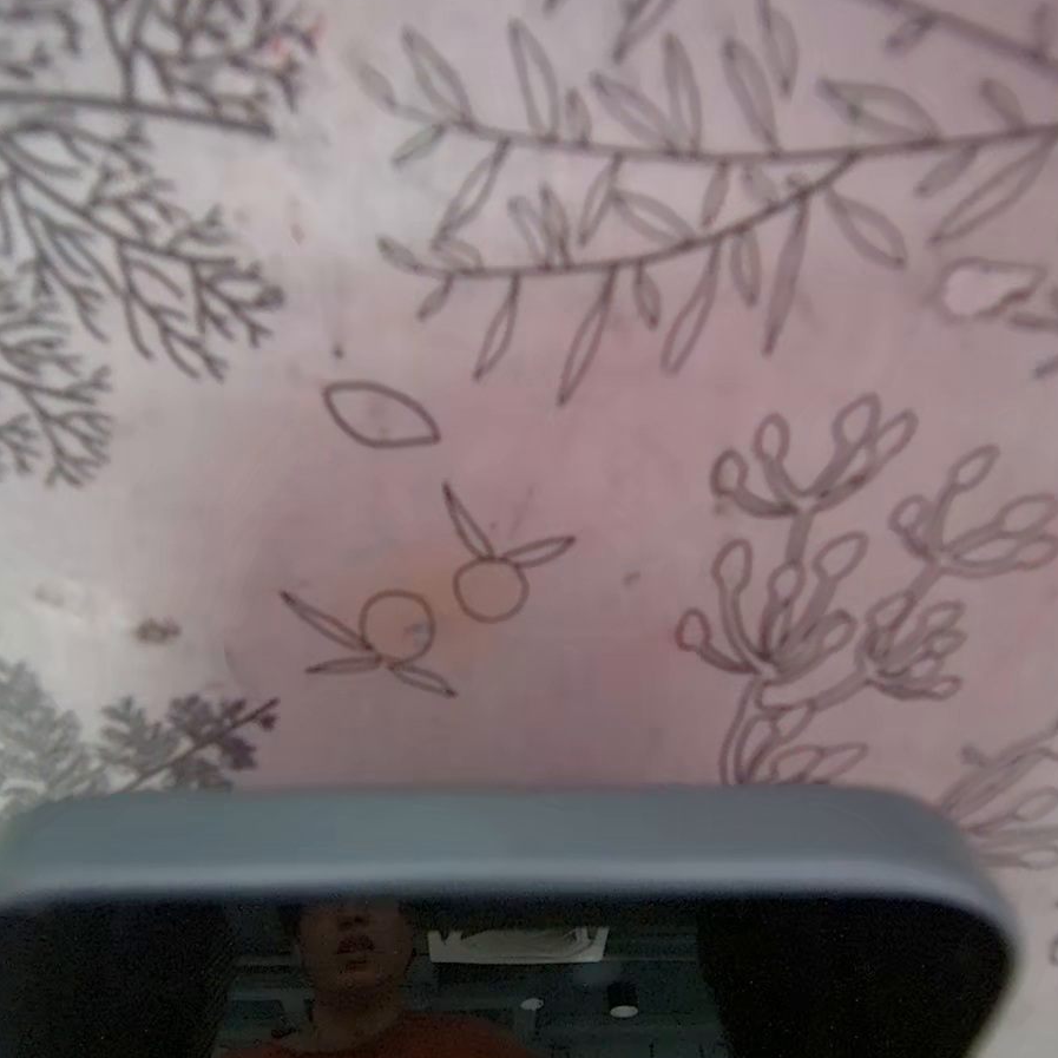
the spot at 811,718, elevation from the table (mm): 0
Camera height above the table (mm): 64
